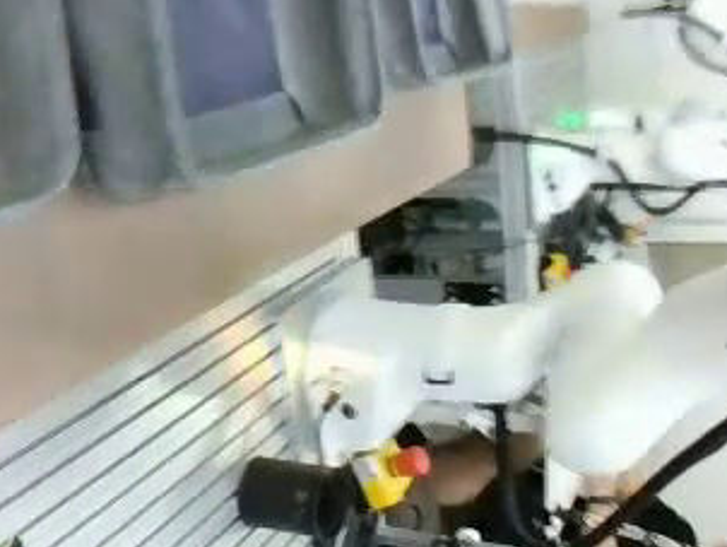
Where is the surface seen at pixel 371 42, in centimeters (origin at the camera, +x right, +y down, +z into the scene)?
(1.0, -18.2, 67.7)

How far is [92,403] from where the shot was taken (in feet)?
2.321

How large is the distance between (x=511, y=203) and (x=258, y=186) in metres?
1.466

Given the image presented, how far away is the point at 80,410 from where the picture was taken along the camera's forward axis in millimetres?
691

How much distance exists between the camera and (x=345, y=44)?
0.681m

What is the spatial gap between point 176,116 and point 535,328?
1.967 ft

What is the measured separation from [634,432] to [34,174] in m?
0.687

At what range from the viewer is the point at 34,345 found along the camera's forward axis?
45.7 centimetres

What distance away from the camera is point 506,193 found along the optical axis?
2066 millimetres

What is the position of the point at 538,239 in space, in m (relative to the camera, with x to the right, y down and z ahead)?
(0.433, -0.087, 2.139)

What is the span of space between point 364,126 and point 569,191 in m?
1.528

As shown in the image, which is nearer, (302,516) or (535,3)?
(302,516)

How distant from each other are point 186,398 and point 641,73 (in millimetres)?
2758

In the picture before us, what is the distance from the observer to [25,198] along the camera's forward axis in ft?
1.118

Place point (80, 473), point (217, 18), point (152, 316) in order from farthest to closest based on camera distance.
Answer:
point (80, 473) > point (217, 18) > point (152, 316)

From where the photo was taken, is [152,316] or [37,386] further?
[152,316]

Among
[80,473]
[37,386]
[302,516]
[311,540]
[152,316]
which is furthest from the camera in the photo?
[311,540]

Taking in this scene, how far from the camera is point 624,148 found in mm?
2012

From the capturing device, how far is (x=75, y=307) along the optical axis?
486 mm

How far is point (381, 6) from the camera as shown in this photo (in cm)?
75.7

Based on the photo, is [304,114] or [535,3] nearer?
[304,114]

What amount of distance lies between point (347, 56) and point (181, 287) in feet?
0.776

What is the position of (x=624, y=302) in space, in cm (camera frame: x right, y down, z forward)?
(27.7, 2.7, 90.0)
